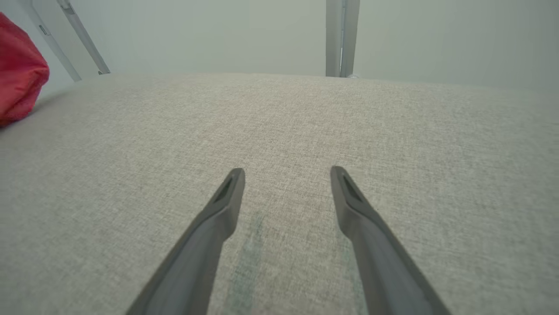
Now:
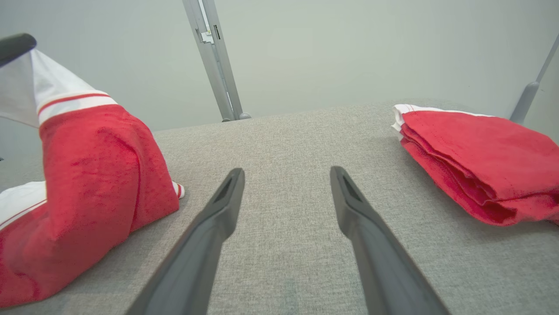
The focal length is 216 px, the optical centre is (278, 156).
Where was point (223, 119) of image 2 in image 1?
[326, 77]
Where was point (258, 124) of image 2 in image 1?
[413, 91]
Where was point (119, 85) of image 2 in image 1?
[223, 15]
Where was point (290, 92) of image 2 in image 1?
[429, 58]
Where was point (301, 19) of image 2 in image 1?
out of view
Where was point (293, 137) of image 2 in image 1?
[499, 127]
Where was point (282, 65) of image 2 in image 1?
[435, 15]
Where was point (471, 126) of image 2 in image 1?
out of view
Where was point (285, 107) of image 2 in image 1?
[414, 77]
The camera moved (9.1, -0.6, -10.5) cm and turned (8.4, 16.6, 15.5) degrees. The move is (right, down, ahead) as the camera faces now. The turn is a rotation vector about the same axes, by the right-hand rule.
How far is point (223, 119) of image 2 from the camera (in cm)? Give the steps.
Match in image 1: (326, 77)
Lens distortion: small
With the camera's turn undone = (326, 77) rotated by (-8.4, -16.6, -15.5) degrees = (245, 111)
Disparity in x = 245 - 223 = 22 px
Pixels from centre = 245 - 278 = -33 px
Depth = (focal length · move right - pixels from centre · move ahead) / disparity = (216 · 9.1 - (-33) · (-10.5)) / 22 = (1965.6 - 346.5) / 22 = 1619.1 / 22 = 73.6 cm
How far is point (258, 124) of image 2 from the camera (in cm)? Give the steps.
Match in image 1: (413, 91)
Lens distortion: small
With the camera's turn undone = (413, 91) rotated by (-8.4, -16.6, -15.5) degrees = (321, 108)
Disparity in x = 321 - 258 = 63 px
Pixels from centre = 321 - 278 = 43 px
Depth = (focal length · move right - pixels from centre · move ahead) / disparity = (216 · 9.1 - 43 · (-10.5)) / 63 = (1965.6 - (-451.5)) / 63 = 2417.1 / 63 = 38.4 cm
